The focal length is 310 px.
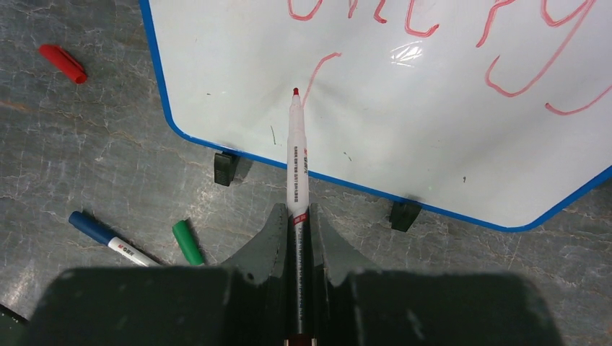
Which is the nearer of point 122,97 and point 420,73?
point 420,73

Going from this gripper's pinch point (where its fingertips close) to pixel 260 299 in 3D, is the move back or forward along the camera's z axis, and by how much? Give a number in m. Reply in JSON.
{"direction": "back", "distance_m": 0.105}

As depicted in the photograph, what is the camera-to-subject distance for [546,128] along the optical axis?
173 millimetres

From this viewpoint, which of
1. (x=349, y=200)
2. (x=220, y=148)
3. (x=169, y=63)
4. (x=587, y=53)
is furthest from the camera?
(x=349, y=200)

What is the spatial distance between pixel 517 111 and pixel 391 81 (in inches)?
2.78

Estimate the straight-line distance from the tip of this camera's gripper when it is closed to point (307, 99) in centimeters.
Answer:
8.1

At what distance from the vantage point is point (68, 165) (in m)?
0.280

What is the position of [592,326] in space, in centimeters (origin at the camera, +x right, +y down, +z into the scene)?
(25.2, 13.3, 27.1)

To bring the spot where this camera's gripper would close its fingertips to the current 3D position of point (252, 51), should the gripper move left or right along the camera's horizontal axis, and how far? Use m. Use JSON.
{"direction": "left", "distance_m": 0.029}

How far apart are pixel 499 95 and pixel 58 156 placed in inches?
13.73

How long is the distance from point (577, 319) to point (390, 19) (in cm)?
30.8

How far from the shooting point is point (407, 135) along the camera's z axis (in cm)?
20.0

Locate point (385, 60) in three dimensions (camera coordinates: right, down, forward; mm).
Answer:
(44, -61, 168)

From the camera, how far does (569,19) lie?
0.441 feet

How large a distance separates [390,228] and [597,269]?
18.4cm

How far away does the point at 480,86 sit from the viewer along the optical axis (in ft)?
0.542

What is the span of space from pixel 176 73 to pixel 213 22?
0.051m

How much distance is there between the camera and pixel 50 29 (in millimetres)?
279

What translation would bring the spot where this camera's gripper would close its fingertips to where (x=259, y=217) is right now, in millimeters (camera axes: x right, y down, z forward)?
(-39, 21, 127)

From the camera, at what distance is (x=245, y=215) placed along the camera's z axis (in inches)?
10.89

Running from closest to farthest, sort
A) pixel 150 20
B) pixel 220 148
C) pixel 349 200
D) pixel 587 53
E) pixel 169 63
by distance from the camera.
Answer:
pixel 587 53, pixel 150 20, pixel 169 63, pixel 220 148, pixel 349 200

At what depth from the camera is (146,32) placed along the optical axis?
0.621ft

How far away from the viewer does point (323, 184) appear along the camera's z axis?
27.4 cm

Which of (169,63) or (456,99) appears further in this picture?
(169,63)

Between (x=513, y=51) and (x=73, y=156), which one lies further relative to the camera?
(x=73, y=156)

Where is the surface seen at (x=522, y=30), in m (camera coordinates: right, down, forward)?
(0.100, -0.066, 0.142)

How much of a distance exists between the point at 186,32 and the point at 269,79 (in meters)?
0.055
